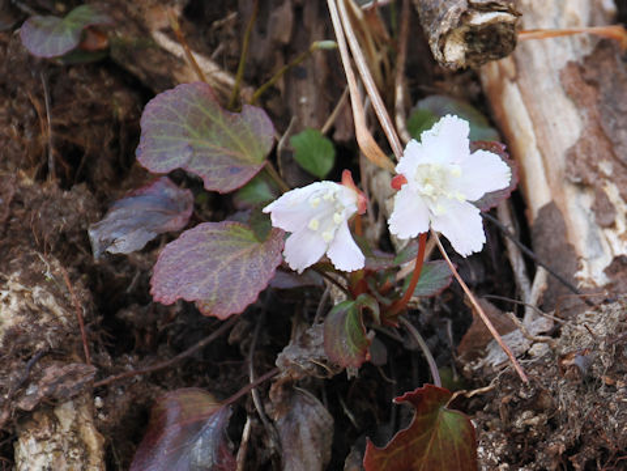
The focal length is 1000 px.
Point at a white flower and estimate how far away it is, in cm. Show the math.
Pixel: (446, 186)
Opposite edges: (435, 229), (460, 119)
Size in the image = sqrt((460 - 435)**2 + (229 - 119)**2) = 113 px
Actual size ~ 2.5 cm
Depth = focal length * actual size / size in the image = 1000 * 2.5 / 113 = 22.1 cm
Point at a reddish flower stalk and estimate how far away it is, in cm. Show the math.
Pixel: (414, 276)
Opposite edges: (397, 313), (426, 233)
Size in the image = sqrt((426 - 397)**2 + (313 - 233)**2) = 85 px
Actual size ~ 2.1 cm
Depth = focal length * actual size / size in the image = 1000 * 2.1 / 85 = 24.7 cm
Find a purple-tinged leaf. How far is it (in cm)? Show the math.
Pixel: (204, 138)
Opposite edges: (141, 122), (268, 152)
Size in the image = sqrt((268 - 141)**2 + (152 - 122)**2) = 130 px
Actual size ~ 3.5 cm
Depth = focal length * actual size / size in the image = 1000 * 3.5 / 130 = 26.9 cm
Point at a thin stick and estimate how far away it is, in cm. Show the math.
Pixel: (481, 312)
Opposite edges: (431, 230), (525, 382)
Size in the image = sqrt((525 - 431)**2 + (382 - 230)**2) = 179 px
Actual size ~ 4.3 cm
Depth = focal length * actual size / size in the image = 1000 * 4.3 / 179 = 24.0 cm
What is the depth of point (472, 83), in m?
0.344
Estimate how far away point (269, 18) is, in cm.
33.1
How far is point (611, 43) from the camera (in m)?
0.325
